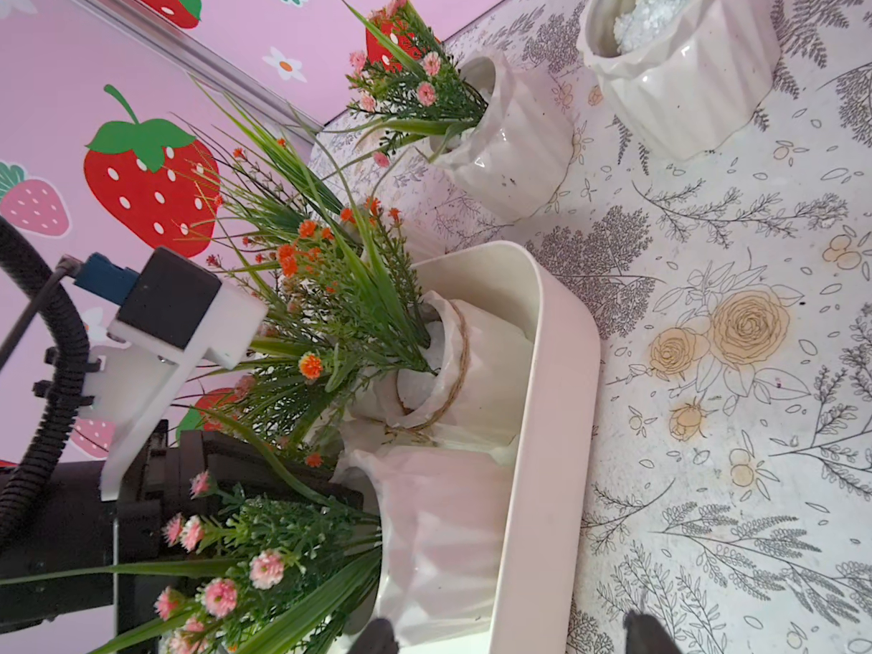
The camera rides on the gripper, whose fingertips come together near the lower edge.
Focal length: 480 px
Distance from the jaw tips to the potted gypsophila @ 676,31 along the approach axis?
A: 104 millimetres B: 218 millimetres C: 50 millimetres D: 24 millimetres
B
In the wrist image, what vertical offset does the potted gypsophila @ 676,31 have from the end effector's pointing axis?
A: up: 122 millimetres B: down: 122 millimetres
A
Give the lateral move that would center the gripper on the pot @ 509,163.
Left: 2 millimetres
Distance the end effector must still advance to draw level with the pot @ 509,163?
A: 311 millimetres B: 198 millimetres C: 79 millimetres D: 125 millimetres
A
